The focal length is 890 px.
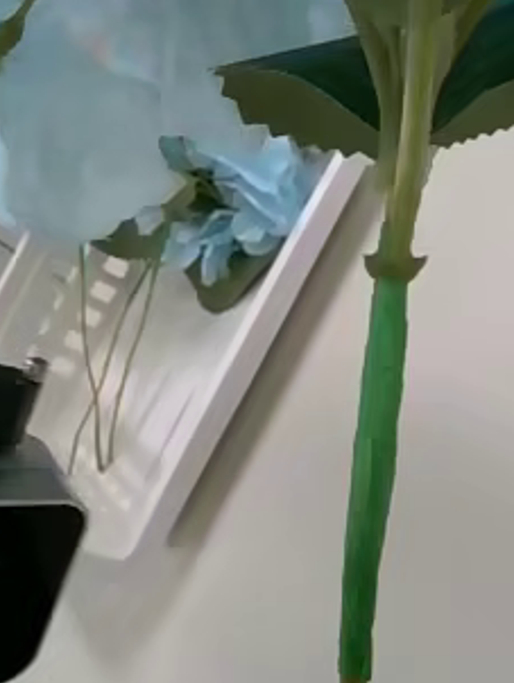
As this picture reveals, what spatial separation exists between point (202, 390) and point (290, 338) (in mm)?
85

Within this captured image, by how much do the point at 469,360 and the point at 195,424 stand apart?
19.6 centimetres

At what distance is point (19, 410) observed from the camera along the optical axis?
0.527 feet

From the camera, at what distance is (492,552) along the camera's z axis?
0.43 metres

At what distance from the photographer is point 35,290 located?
30.54 inches

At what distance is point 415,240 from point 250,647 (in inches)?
10.44

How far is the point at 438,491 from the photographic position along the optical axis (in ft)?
1.53

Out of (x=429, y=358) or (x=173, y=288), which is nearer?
(x=429, y=358)

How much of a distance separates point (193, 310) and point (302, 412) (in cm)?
17.5

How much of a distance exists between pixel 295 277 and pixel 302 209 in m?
0.06

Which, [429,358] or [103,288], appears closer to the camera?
[429,358]

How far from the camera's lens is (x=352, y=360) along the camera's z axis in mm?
557

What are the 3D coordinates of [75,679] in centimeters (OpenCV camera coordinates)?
(-12.7, 23.9, 65.3)

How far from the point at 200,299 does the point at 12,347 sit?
0.19 m

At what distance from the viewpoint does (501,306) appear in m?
0.48

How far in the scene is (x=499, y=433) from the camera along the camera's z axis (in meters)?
0.45

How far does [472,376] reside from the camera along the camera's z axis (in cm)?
47.8

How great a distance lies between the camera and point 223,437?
2.070 ft

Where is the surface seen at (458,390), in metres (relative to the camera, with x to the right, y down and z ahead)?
(0.110, 0.026, 0.482)

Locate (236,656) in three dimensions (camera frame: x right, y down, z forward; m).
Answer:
(-0.011, 0.185, 0.534)
